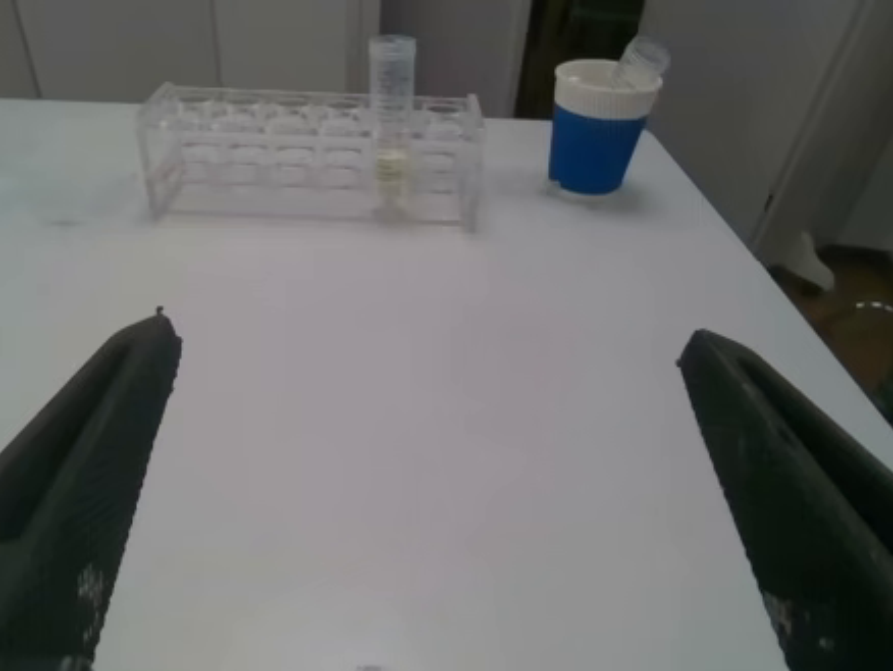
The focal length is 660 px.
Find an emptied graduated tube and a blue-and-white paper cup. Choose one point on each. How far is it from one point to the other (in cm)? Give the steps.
Emptied graduated tube: at (390, 47), depth: about 42.5 cm
Blue-and-white paper cup: at (604, 109), depth: about 47.2 cm
Offset in the image plane: about 15.6 cm
Depth offset = 47.2 - 42.5 = 4.7 cm
Total distance = sqrt(offset in the image plane^2 + depth offset^2) = sqrt(15.6^2 + 4.7^2) = 16.3 cm
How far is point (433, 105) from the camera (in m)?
0.494
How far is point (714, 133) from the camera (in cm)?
149.9
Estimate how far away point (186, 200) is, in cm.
49.8
